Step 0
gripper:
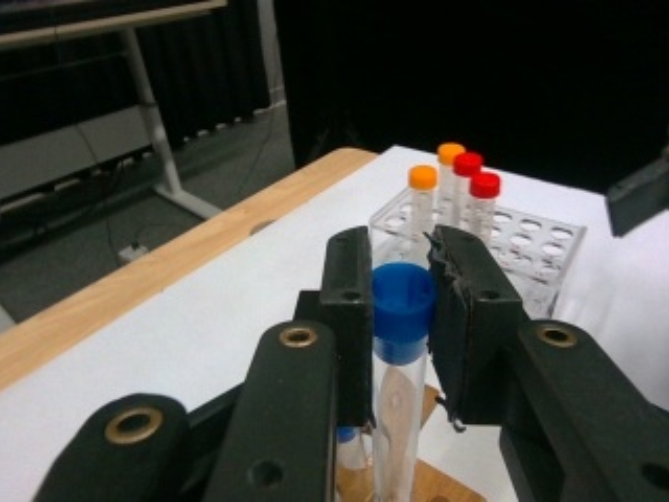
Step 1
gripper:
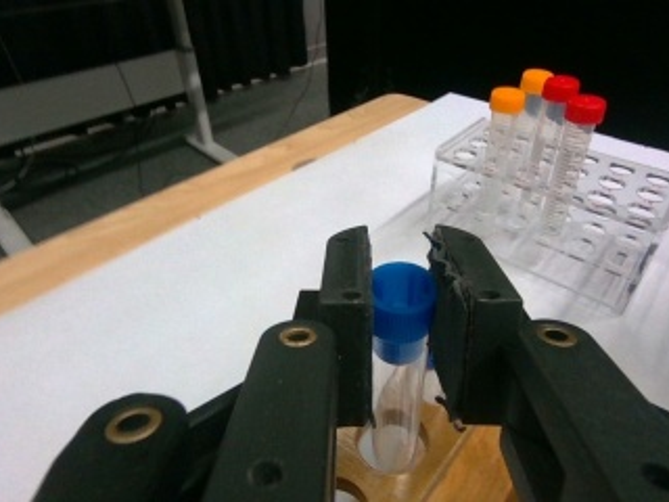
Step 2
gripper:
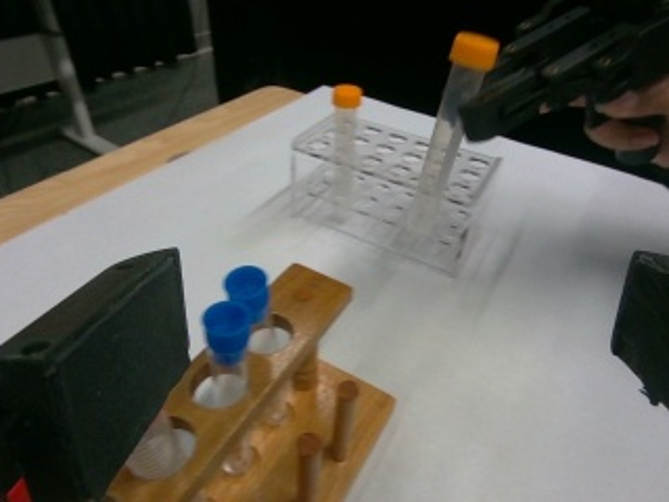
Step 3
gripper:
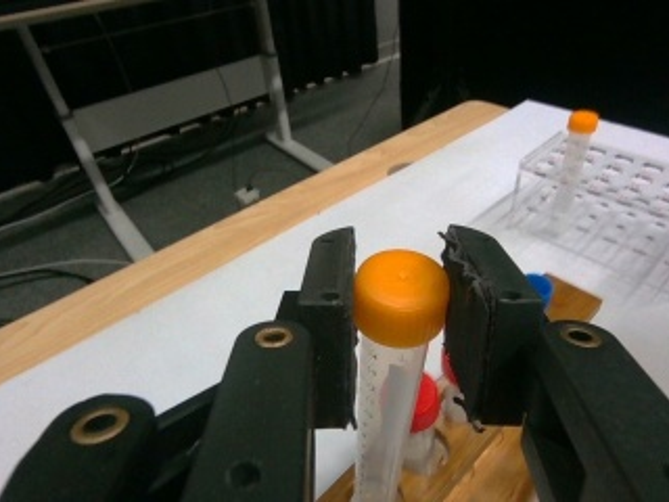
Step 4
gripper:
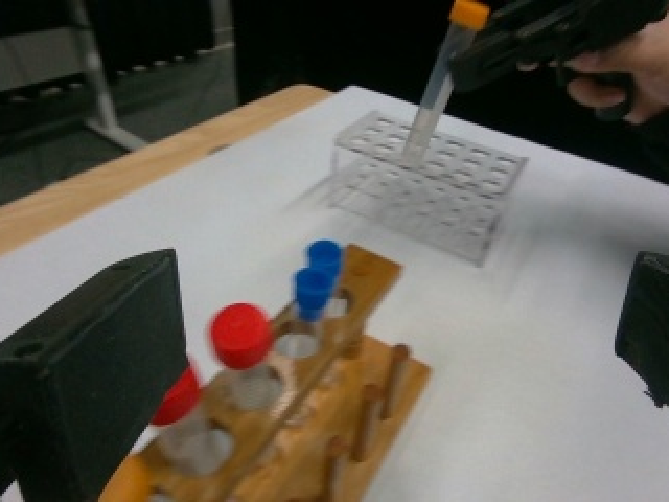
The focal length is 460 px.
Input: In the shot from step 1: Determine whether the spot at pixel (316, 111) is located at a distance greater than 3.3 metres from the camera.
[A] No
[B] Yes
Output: A
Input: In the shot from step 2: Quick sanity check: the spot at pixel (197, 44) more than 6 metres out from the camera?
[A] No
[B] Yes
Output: A
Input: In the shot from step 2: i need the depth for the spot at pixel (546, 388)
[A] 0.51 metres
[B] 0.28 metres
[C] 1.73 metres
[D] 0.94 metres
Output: B
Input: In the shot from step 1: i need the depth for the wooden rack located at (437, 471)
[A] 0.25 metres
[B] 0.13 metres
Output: B
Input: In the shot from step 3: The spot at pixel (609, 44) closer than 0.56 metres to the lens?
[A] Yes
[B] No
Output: B
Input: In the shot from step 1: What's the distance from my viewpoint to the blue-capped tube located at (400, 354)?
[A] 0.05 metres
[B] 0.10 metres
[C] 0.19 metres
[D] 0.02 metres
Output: B
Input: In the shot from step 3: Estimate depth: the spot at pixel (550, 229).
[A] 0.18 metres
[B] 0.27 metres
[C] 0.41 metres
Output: C
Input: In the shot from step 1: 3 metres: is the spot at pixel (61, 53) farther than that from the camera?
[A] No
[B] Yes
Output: A
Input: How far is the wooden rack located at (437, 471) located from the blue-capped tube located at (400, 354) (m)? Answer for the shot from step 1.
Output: 0.06 metres
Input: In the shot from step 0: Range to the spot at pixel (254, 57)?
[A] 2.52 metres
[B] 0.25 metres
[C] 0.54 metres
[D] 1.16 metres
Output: A
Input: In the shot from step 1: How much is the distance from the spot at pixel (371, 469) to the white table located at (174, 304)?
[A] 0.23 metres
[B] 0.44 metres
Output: A
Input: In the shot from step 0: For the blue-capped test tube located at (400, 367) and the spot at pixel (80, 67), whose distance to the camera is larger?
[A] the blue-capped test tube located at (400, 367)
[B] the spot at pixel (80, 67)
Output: B
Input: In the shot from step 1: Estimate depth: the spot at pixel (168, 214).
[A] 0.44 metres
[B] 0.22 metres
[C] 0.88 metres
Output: A
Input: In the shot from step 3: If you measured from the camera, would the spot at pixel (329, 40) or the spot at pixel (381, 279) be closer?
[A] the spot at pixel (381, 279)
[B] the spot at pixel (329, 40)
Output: A
